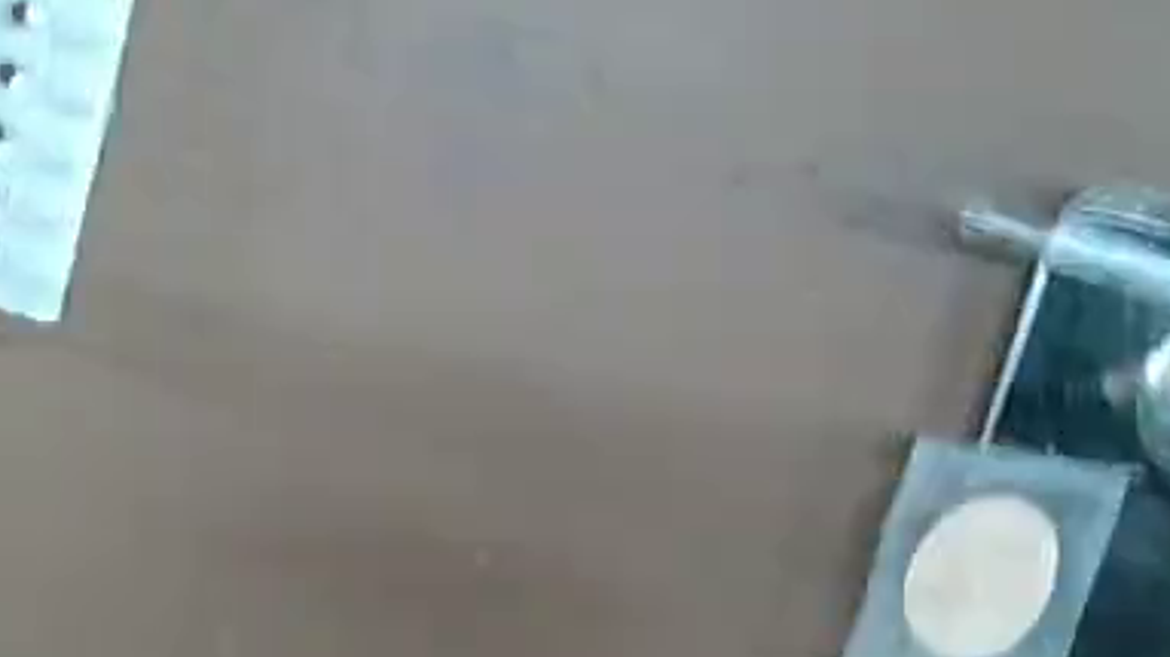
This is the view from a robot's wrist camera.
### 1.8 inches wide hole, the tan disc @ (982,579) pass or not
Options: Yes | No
No

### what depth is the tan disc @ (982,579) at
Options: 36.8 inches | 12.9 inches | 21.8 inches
21.8 inches

